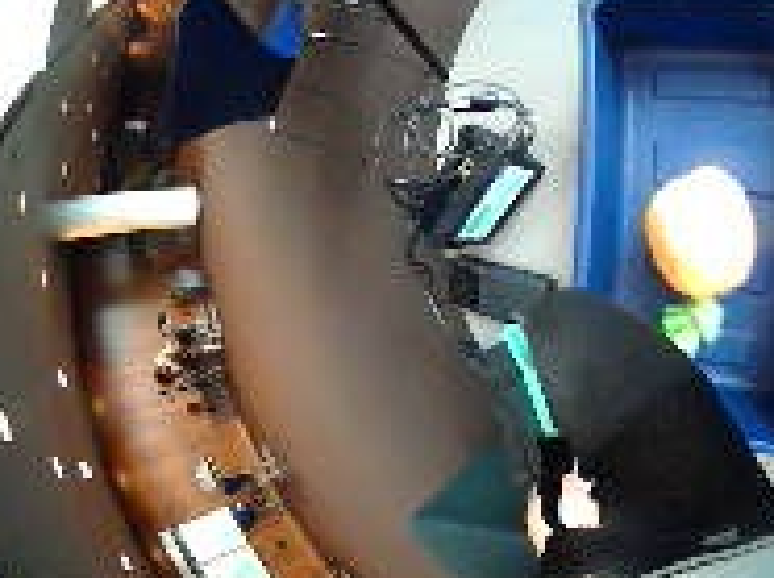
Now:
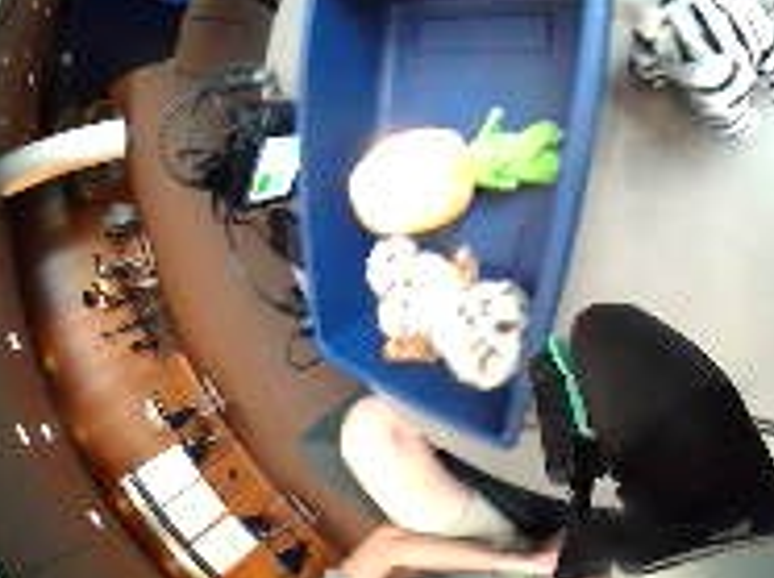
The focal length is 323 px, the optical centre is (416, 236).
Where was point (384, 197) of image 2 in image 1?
[670, 219]
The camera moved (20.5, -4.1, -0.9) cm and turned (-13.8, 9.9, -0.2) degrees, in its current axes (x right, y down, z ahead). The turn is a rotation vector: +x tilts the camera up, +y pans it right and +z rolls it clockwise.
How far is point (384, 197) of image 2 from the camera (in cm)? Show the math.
Same point in image 1: (670, 219)
Lens distortion: too large to triangulate
Depth ~ 26.7 cm
